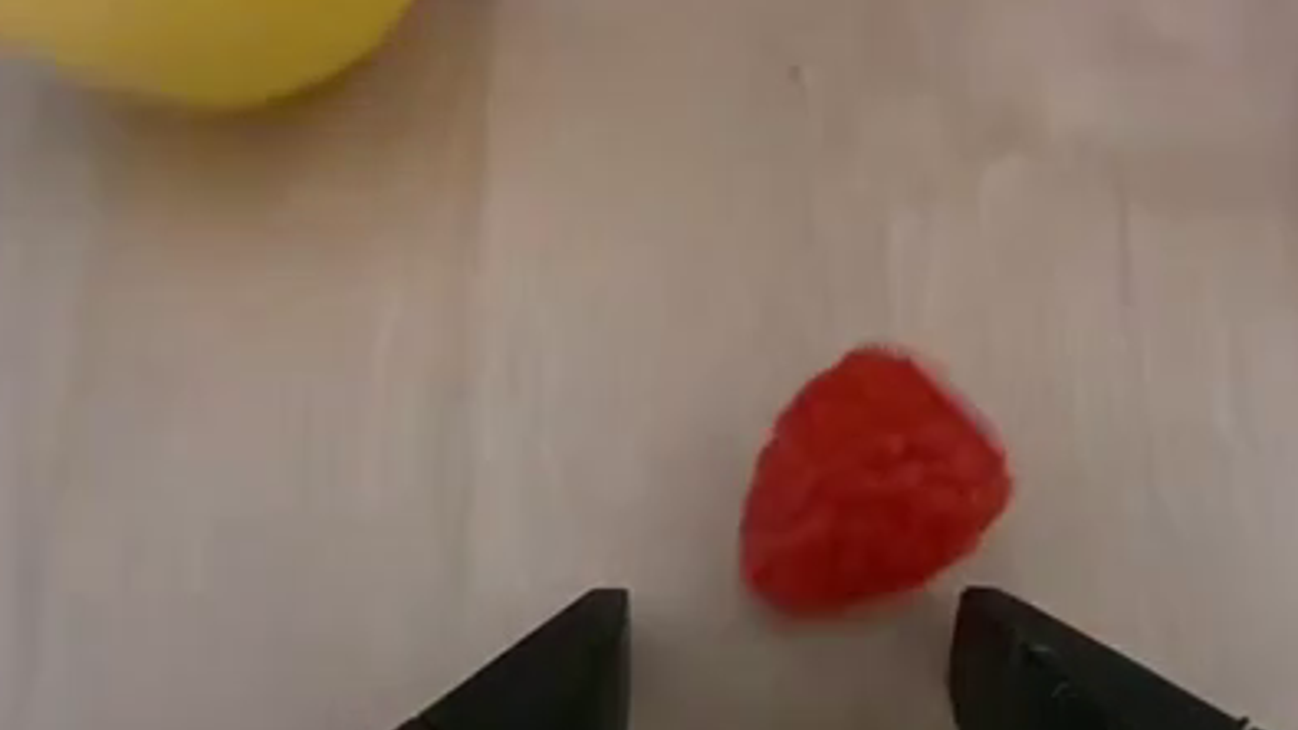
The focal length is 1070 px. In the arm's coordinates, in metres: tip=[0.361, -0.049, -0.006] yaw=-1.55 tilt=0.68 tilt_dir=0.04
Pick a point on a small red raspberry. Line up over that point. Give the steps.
Small red raspberry: at (875, 481)
Going straight down, the gripper lands at: (794, 645)
Gap right in the image ~ 0.006 m
Gap up in the image ~ 0.012 m
Image right, in the arm's axes = (cos(yaw), sin(yaw)) = (cos(-1.55), sin(-1.55)) = (0.021, -1.000)
Image up, in the arm's axes = (-sin(yaw), cos(yaw)) = (1.000, 0.021)
Move = gap right * image right + gap up * image up = 0.006 * (0.021, -1.000) + 0.012 * (1.000, 0.021) = (0.012, -0.006) m
Goal = tip + move = (0.361, -0.049) + (0.012, -0.006) = (0.373, -0.055) m
Distance to move = sqrt(0.012**2 + (-0.006)**2) = 0.013 m
Already lined up (within 0.02 m)? 0.013 < 0.02, so yes
